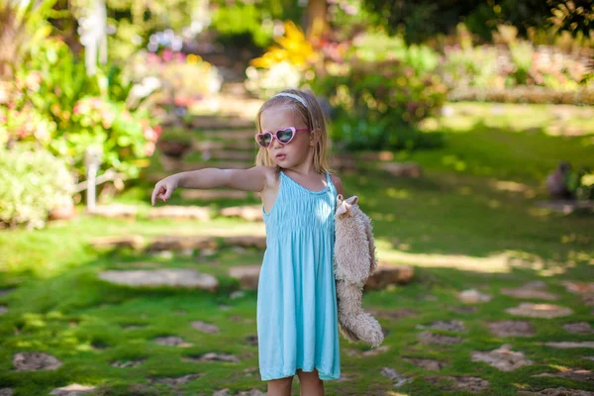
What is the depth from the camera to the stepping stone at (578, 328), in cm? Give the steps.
Opposite edges: (563, 328), (593, 328)
Physical size parallel to the image plane ~ 18.8 cm
Apparent size = 593 - 563 = 30 px
Focal length ~ 660 px
Depth = focal length * physical size / apparent size = 660 * 18.8 / 30 = 413.6 cm
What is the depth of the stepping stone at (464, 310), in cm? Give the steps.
Opposite edges: (448, 308), (477, 308)
Physical size parallel to the image plane ~ 19.9 cm
Apparent size = 477 - 448 = 29 px
Depth = focal length * physical size / apparent size = 660 * 19.9 / 29 = 452.9 cm
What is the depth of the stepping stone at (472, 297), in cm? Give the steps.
Opposite edges: (457, 296), (491, 296)
Physical size parallel to the image plane ~ 25.2 cm
Apparent size = 491 - 457 = 34 px
Depth = focal length * physical size / apparent size = 660 * 25.2 / 34 = 489.2 cm
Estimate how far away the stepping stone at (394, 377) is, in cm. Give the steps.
Opposite edges: (381, 368), (408, 383)
Physical size parallel to the image plane ~ 15.7 cm
Apparent size = sqrt((408 - 381)**2 + (383 - 368)**2) = 31 px
Depth = focal length * physical size / apparent size = 660 * 15.7 / 31 = 334.3 cm
